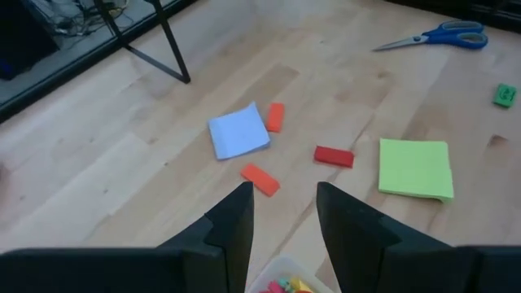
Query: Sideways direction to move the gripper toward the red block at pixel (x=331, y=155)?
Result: right
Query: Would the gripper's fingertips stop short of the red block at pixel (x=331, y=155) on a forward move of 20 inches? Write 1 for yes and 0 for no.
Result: 0
